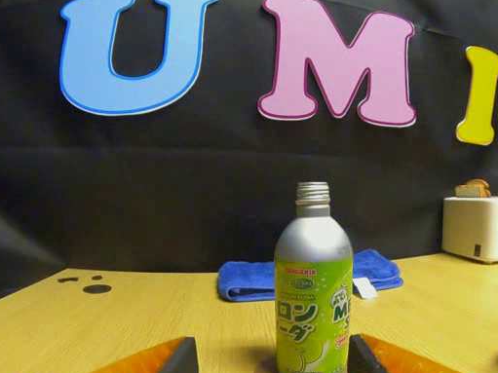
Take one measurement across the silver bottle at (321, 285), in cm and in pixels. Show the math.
Actual span ≈ 5.9 cm
Edge pixels: (275, 285), (351, 285)
Span in the image = 351 - 275 = 76 px
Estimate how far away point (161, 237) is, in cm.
64.2
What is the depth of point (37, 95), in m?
0.533
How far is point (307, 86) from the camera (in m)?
0.638
